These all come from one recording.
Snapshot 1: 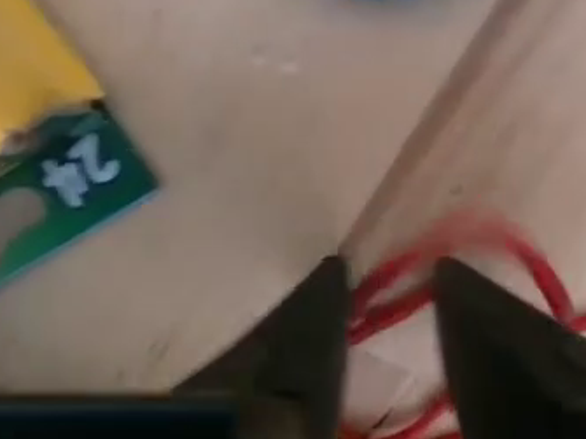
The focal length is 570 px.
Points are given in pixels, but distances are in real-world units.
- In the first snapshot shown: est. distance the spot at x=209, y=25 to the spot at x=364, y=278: 4.9 cm
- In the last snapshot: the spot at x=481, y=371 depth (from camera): 7.8 cm
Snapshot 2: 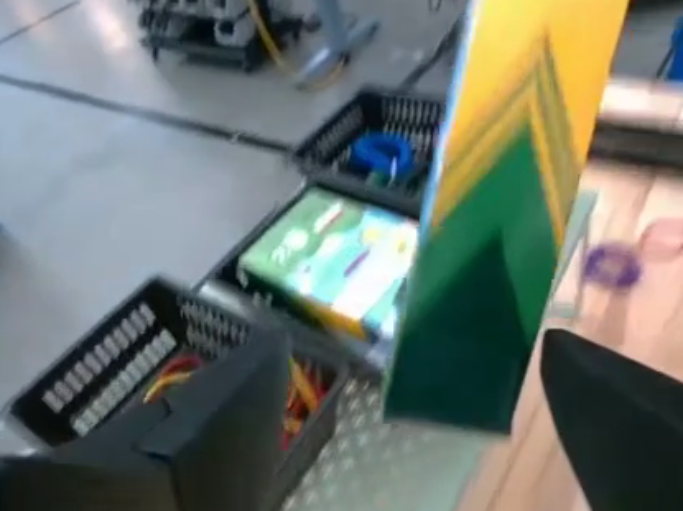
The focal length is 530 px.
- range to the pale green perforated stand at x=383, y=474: 27.3 cm
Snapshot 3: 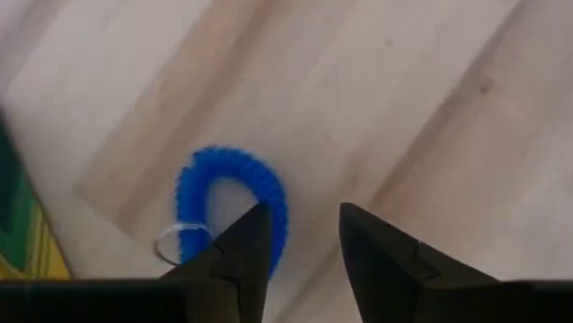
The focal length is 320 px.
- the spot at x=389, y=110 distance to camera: 11.9 cm
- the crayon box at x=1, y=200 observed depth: 10.6 cm
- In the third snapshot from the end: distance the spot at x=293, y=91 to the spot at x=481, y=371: 4.9 cm
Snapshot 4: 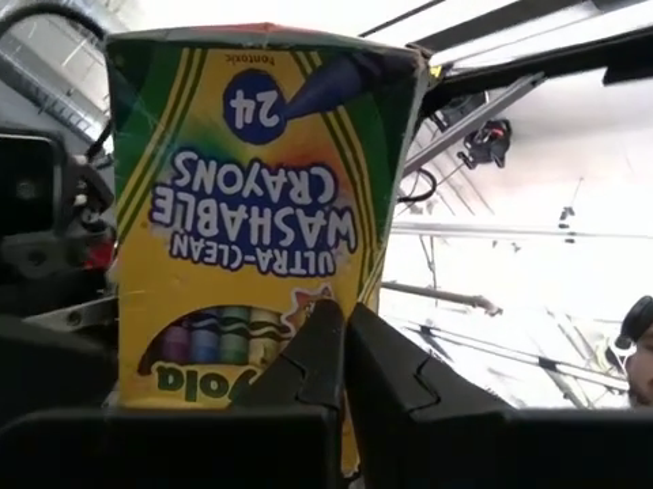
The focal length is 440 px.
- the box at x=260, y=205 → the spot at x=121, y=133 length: 3.7 cm
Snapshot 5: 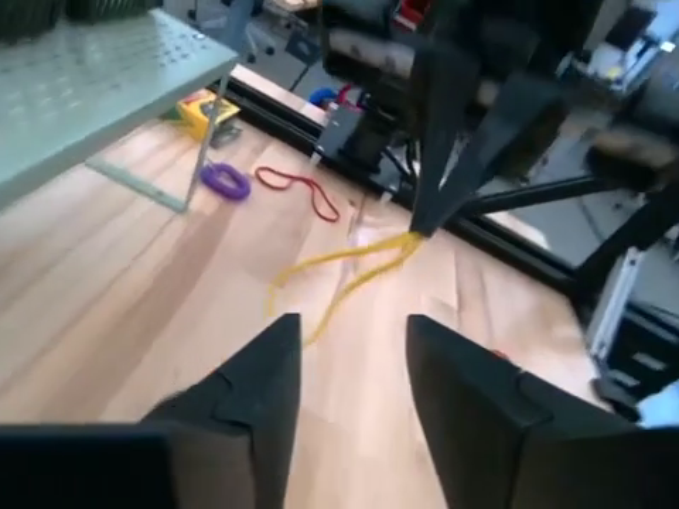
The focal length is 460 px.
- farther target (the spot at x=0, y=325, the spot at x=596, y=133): The spot at x=0, y=325
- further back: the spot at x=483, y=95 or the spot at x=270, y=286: The spot at x=270, y=286
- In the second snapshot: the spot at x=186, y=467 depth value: 6.2 cm
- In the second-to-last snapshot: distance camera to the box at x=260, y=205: 10.7 cm
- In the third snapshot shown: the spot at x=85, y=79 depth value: 11.6 cm
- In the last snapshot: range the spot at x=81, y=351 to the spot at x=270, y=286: 16.2 cm
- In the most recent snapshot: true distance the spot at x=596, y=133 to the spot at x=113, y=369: 29.3 cm
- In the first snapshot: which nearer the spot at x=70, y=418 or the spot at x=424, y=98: The spot at x=70, y=418
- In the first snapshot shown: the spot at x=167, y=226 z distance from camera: 9.7 cm
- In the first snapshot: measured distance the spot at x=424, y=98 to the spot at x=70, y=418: 6.7 cm
